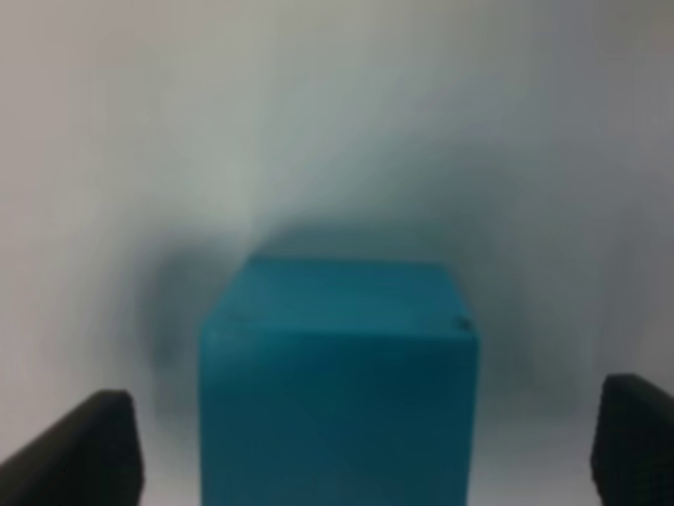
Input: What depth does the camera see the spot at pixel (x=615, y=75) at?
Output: I'd estimate 11.8 centimeters.
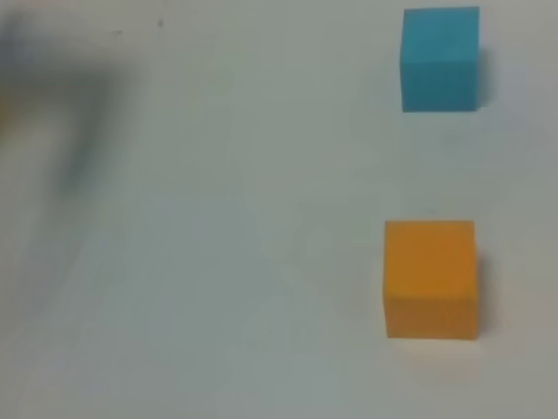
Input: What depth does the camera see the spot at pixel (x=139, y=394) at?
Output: I'd estimate 38.7 centimeters.
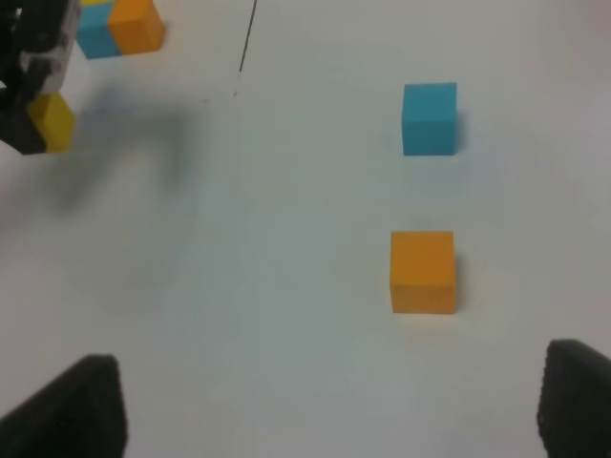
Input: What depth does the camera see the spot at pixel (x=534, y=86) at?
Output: I'd estimate 49.3 centimeters.
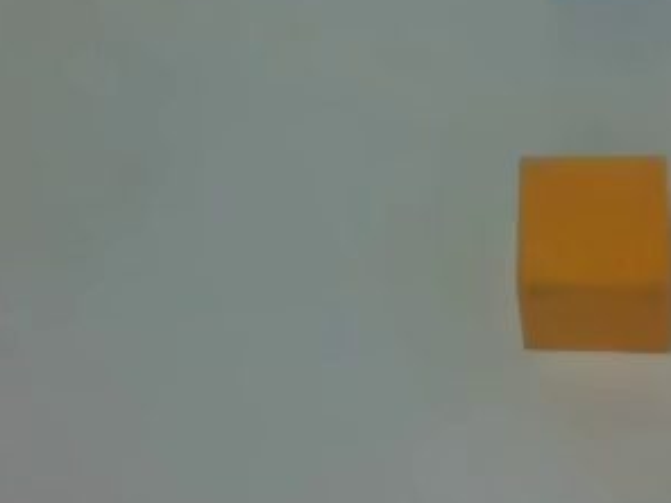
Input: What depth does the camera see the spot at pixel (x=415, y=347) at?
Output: I'd estimate 39.6 centimeters.
